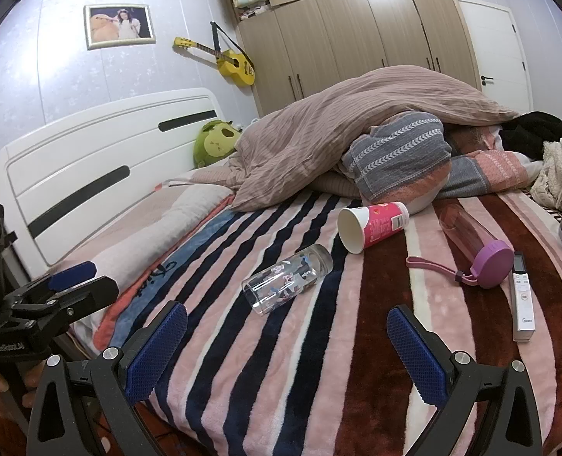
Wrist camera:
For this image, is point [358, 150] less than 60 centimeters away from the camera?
yes

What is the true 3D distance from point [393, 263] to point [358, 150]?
28.9 centimeters

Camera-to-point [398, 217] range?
39.2 centimeters

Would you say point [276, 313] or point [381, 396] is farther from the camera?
point [276, 313]

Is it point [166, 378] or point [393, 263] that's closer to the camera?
point [166, 378]

